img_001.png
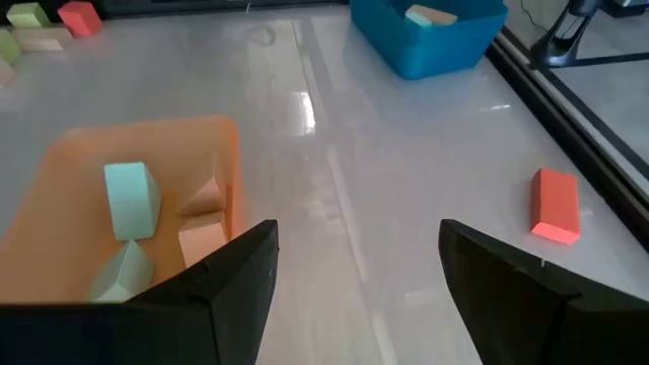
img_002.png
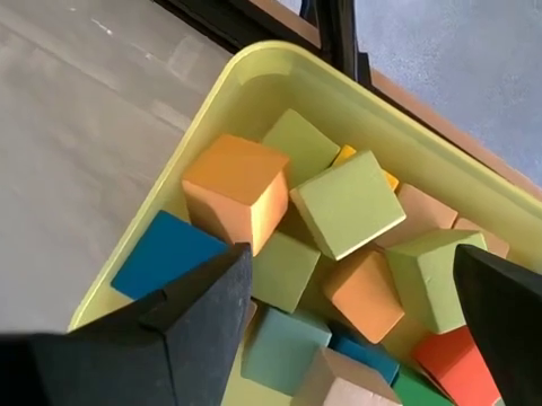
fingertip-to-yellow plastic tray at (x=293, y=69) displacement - left by 2 cm; up by 5 cm; forward by 4 cm
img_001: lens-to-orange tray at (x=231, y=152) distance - 25 cm
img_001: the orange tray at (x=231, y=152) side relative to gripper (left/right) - left
